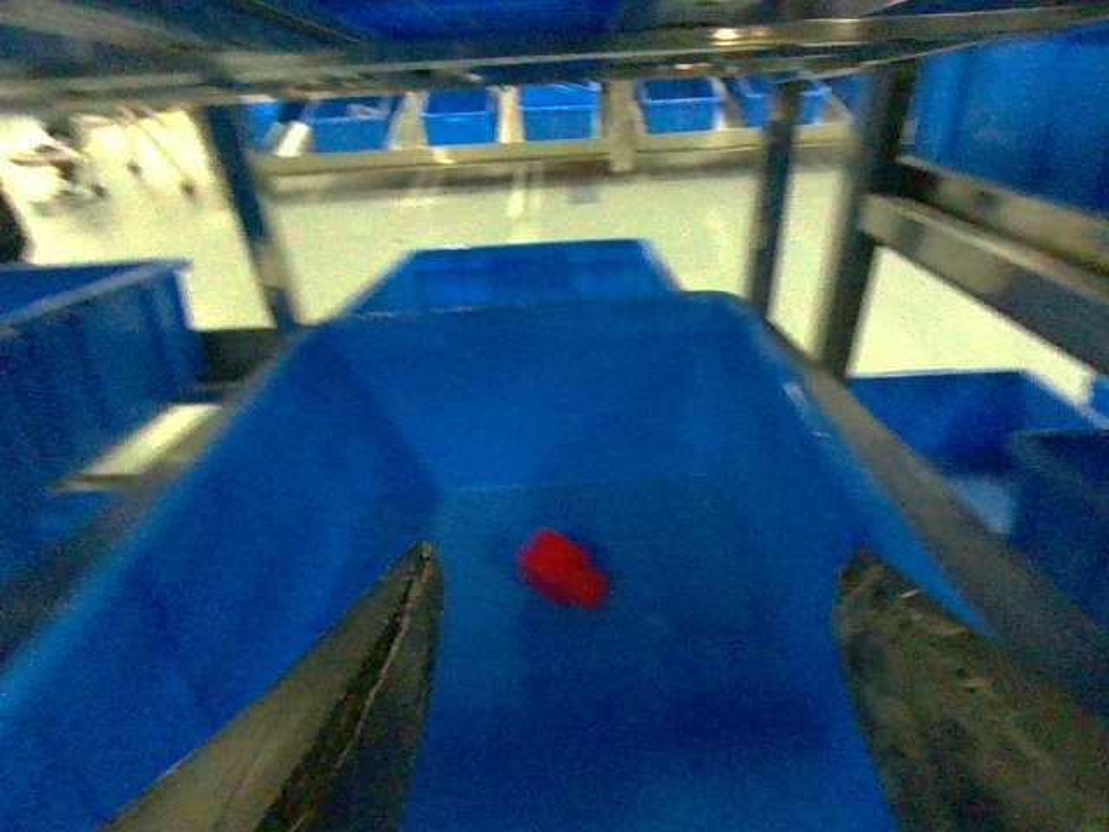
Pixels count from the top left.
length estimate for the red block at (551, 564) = 2.5 inches
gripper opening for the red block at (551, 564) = 1.6 inches
